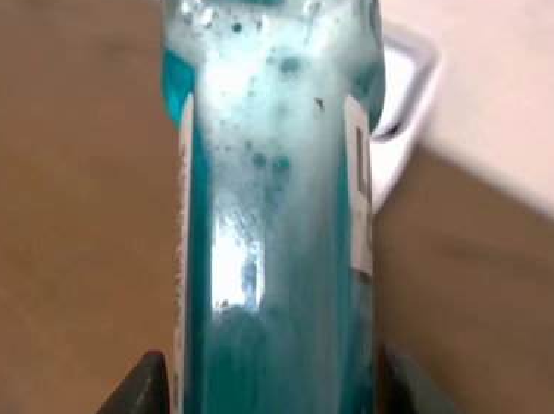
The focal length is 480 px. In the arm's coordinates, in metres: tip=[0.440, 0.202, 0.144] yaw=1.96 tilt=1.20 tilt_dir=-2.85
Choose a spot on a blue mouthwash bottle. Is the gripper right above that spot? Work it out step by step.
Blue mouthwash bottle: at (274, 52)
Spot straight below the gripper: (260, 393)
Error right in the picture: about -0.011 m, after correcting for the viewing angle (in raw pixels, the point is right of the landing spot)
Error up in the picture: about 0.035 m
Picture right, in the arm's axes = (cos(yaw), sin(yaw)) = (cos(1.96), sin(1.96)) = (-0.379, 0.925)
Picture up, in the arm's axes = (-sin(yaw), cos(yaw)) = (-0.925, -0.379)
Move = error right * picture right + error up * picture up = -0.011 * (-0.379, 0.925) + 0.035 * (-0.925, -0.379) = (-0.028, -0.023) m
New position = tip + move = (0.440, 0.202) + (-0.028, -0.023) = (0.412, 0.179) m
Length of the move = sqrt((-0.028)^2 + (-0.023)^2) = 0.036 m
Lined up (within 0.02 m)? 0.036 >= 0.02, so no
